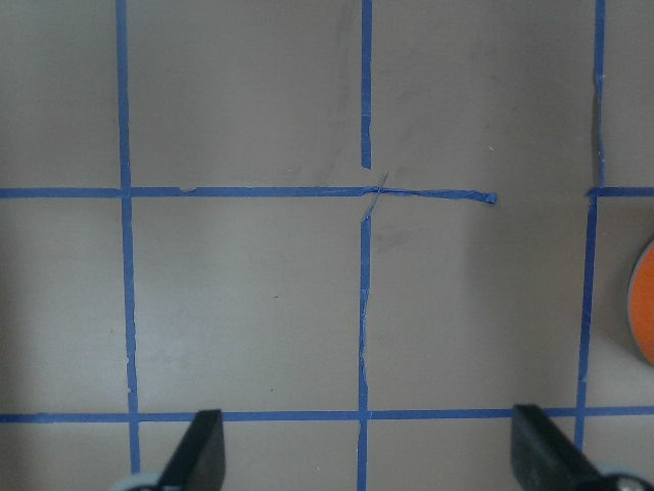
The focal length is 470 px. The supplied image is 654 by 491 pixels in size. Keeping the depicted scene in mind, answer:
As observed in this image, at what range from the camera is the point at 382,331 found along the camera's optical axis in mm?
499

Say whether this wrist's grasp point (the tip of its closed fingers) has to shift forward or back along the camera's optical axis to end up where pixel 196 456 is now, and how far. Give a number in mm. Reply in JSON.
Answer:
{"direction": "back", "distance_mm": 42}

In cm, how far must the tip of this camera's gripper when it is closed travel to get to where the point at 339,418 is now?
36.8

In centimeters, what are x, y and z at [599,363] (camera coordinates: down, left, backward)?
(12.5, -29.2, -50.9)

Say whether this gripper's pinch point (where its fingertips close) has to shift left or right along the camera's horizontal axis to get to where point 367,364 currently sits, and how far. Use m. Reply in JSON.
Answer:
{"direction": "right", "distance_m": 0.029}

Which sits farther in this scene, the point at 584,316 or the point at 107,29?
the point at 584,316

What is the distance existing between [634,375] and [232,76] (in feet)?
1.733

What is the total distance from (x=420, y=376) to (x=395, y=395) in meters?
0.033

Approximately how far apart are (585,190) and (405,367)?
0.262 meters

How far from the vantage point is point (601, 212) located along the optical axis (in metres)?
0.493

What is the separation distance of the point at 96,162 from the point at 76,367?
8.44 inches

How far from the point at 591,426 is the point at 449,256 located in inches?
9.70

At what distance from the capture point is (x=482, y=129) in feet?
1.582

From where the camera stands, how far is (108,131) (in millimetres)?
474

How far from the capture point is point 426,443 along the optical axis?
1.676 feet

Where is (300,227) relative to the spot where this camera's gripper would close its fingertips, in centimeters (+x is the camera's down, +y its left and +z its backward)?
(-7.8, 4.0, -32.6)

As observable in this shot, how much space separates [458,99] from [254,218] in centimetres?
23.8

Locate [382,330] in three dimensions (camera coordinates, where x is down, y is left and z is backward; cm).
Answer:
(8.8, -5.7, -49.9)

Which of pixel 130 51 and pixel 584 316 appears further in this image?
pixel 584 316

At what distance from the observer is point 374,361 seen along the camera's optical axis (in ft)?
1.645

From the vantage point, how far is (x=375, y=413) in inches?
19.94

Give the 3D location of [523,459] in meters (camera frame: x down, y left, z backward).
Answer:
(0.061, -0.056, -0.137)

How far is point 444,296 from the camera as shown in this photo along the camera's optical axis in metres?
0.497

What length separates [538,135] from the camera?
0.484 meters
